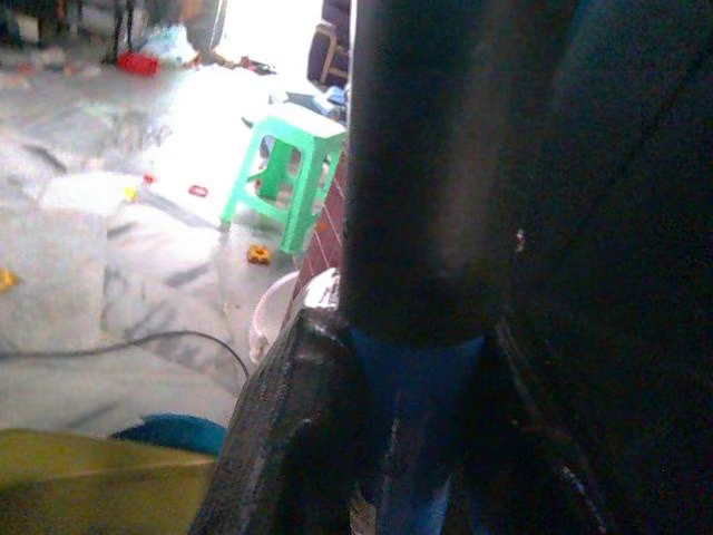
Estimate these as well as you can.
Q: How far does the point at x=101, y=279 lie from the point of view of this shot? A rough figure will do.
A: Roughly 1158 millimetres.
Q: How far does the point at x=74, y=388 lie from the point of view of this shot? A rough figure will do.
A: Roughly 904 millimetres.
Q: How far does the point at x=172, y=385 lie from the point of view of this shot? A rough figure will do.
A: Roughly 978 millimetres.
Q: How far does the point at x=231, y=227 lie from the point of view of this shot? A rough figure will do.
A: Roughly 1531 millimetres.
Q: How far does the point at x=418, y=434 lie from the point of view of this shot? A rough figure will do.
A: Roughly 71 millimetres.
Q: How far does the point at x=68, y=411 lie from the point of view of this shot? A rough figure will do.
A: Roughly 866 millimetres.
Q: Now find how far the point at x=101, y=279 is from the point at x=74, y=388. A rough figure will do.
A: Roughly 340 millimetres.
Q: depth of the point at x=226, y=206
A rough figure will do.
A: Roughly 1536 millimetres.
